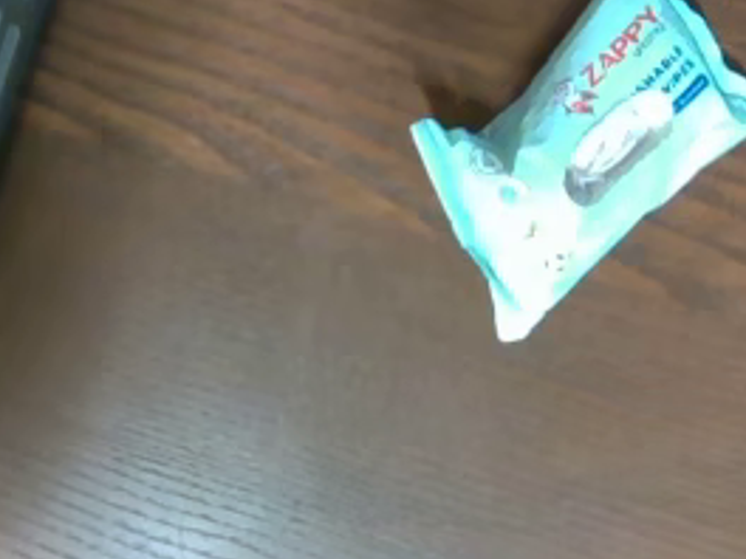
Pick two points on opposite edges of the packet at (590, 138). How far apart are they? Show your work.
Real span ≈ 10.5 cm
Endpoints: (458, 239), (717, 43)
Span in pixels = √((717 - 458)² + (239 - 43)²) = 325 px
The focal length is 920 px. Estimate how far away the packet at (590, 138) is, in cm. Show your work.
Distance from the camera = focal length × real span / span in pixels = 920 × 10.5 / 325 = 29.7 cm
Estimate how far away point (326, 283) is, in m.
0.345
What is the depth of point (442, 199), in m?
0.314
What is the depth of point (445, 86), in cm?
33.9
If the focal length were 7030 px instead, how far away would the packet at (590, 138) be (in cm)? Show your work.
Distance from the camera = focal length × real span / span in pixels = 7030 × 10.5 / 325 = 227.1 cm
